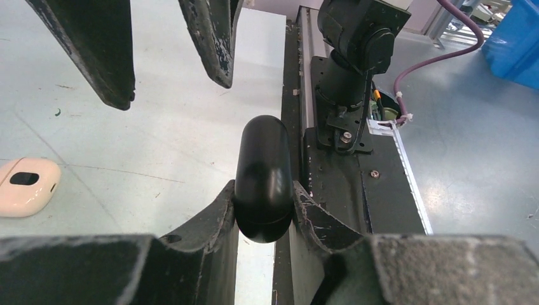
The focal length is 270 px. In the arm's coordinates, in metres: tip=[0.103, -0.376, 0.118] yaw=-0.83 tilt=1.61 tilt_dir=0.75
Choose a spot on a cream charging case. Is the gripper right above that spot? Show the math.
Cream charging case: pixel (30, 175)
Spot straight below the gripper: (266, 185)
Gap right in the picture ≈ -0.186 m
Gap up in the picture ≈ 0.050 m
Picture right, in the arm's axes = (cos(yaw), sin(yaw)) = (cos(-0.83), sin(-0.83)) = (0.675, -0.738)
Picture up, in the arm's axes = (-sin(yaw), cos(yaw)) = (0.738, 0.675)
Move = gap right * picture right + gap up * picture up = -0.186 * (0.675, -0.738) + 0.050 * (0.738, 0.675) = (-0.089, 0.171) m
Target = tip + move = (0.103, -0.376) + (-0.089, 0.171) = (0.014, -0.205) m
Distance to move = sqrt((-0.089)^2 + 0.171^2) = 0.193 m
Lined up (within 0.02 m)? 0.193 >= 0.02, so no
